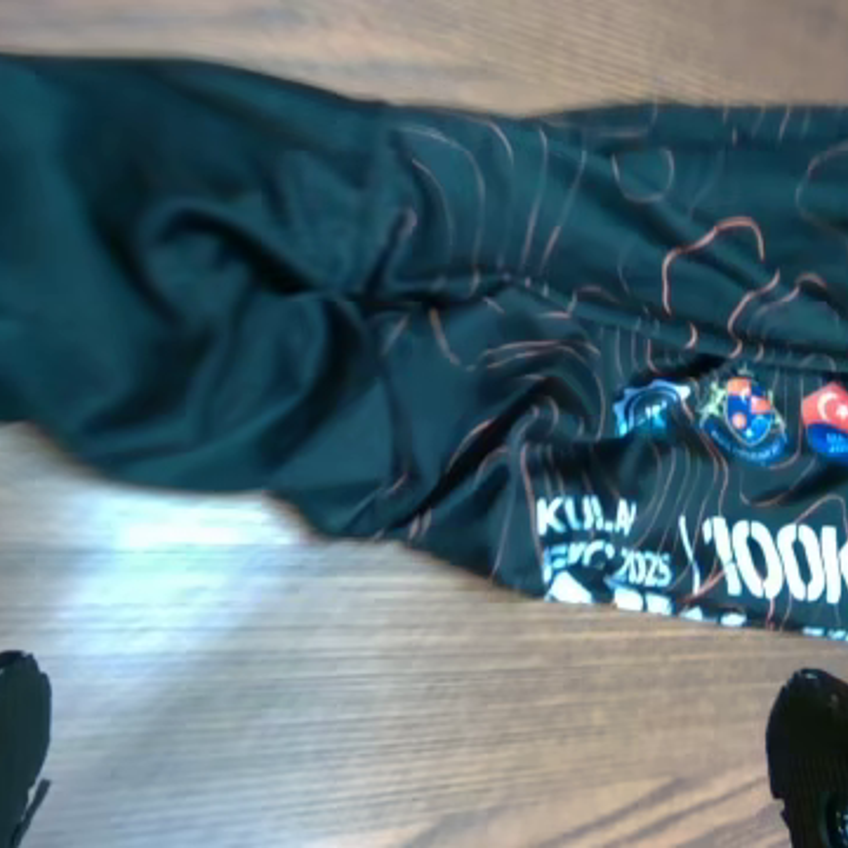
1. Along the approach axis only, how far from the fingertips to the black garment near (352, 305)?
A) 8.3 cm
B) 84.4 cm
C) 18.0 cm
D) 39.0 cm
C
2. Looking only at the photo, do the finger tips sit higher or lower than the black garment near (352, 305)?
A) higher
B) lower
B
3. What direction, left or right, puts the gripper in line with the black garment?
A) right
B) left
B
